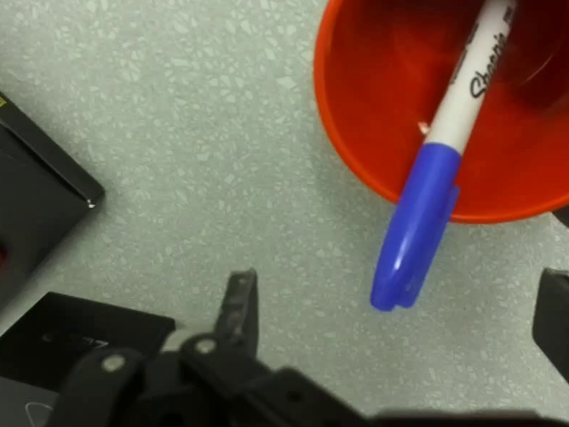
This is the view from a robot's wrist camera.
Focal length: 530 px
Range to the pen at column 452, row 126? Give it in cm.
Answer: Roughly 15.9 cm.
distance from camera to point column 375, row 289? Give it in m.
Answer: 0.149 m.
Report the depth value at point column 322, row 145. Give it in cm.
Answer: It's about 26.1 cm away.
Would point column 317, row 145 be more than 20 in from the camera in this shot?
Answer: No
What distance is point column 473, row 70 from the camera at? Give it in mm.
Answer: The depth is 164 mm.
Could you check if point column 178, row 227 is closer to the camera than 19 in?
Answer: Yes
